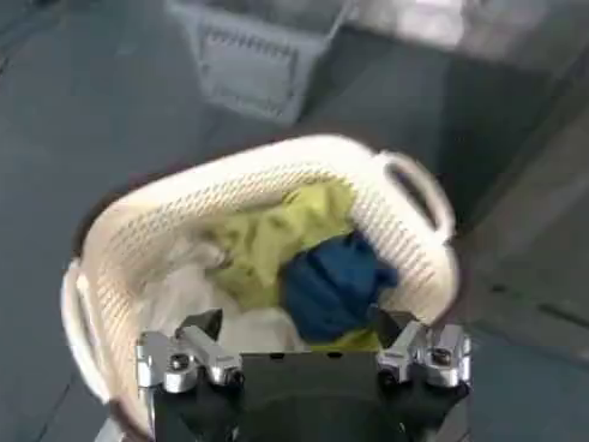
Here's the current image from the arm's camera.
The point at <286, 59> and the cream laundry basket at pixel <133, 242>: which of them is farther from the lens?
I'd go with the point at <286, 59>.
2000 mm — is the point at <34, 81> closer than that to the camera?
Yes
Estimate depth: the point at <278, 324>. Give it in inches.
19.8 in, roughly.
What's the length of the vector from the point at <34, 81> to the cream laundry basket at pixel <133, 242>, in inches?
Around 24.3 in, point to point.
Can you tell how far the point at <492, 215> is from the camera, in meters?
Roughly 0.457 m.
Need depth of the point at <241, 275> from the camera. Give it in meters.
Somewhere near 0.511 m.
